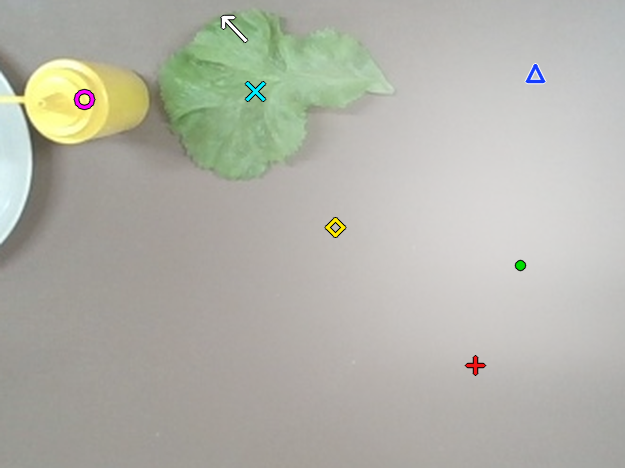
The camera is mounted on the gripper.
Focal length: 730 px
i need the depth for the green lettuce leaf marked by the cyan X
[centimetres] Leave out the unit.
54.4

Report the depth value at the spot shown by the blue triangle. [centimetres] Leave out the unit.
55.9

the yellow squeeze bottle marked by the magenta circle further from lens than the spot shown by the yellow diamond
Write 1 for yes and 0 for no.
0

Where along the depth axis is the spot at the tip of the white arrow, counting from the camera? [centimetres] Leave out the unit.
52.9

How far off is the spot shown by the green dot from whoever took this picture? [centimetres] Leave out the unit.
58.4

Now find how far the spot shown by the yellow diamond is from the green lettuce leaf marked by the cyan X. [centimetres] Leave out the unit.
12.1

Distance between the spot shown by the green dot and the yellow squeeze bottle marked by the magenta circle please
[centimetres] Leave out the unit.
35.7

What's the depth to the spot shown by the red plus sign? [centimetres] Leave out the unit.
59.8

